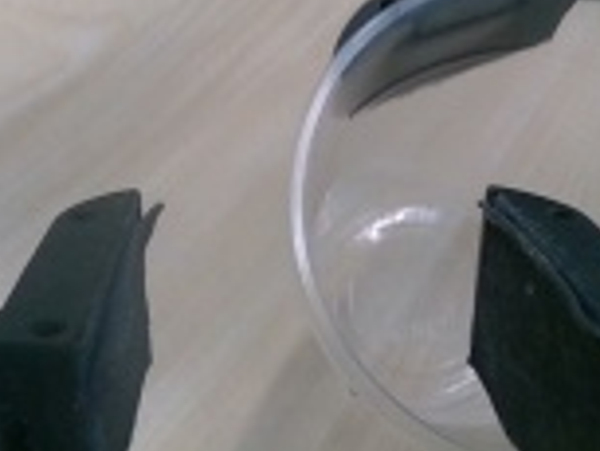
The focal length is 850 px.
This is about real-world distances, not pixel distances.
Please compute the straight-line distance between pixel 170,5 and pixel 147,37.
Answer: around 0.020 m
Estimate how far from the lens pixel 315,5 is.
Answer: around 0.322 m
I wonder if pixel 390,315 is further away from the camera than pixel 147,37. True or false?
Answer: false
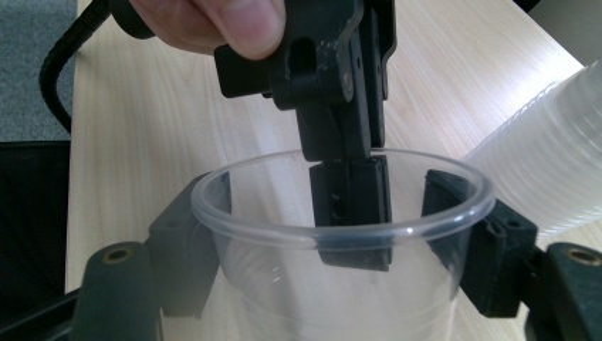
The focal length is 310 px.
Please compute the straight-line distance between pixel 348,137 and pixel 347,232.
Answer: around 0.036 m
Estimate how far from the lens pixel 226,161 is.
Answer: around 0.200 m
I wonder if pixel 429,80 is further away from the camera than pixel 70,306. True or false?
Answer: true
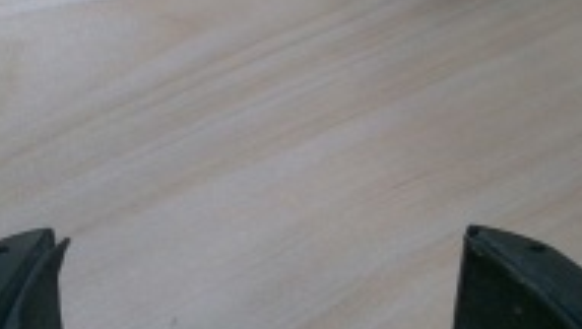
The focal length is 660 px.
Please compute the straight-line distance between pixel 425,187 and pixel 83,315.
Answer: around 0.101 m
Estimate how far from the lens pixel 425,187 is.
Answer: around 0.192 m
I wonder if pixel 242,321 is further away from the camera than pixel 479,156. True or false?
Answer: false
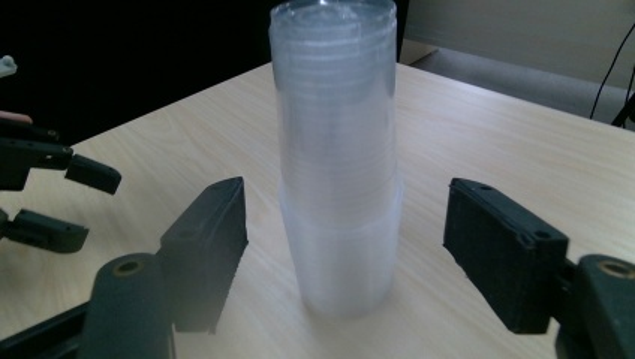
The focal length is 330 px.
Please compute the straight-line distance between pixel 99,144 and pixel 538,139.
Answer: around 0.531 m
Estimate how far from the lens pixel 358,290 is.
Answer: around 0.201 m
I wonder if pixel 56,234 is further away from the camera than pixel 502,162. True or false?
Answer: false
